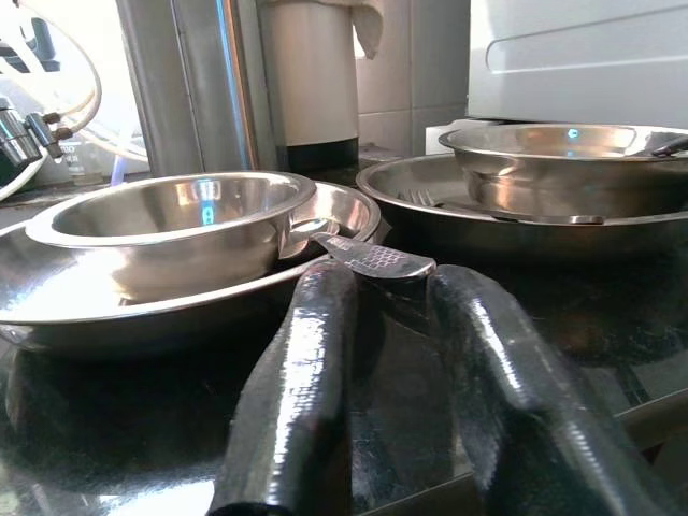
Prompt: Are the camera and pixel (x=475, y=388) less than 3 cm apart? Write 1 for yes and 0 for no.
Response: 0

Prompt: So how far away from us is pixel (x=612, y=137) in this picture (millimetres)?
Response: 266 mm.

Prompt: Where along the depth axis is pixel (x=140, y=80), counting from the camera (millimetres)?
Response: 331 mm.

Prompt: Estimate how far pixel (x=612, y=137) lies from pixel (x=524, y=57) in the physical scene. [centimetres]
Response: 20.1 cm.

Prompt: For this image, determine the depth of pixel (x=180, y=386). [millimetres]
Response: 145 mm.

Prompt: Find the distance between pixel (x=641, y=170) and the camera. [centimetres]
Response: 18.3 cm.

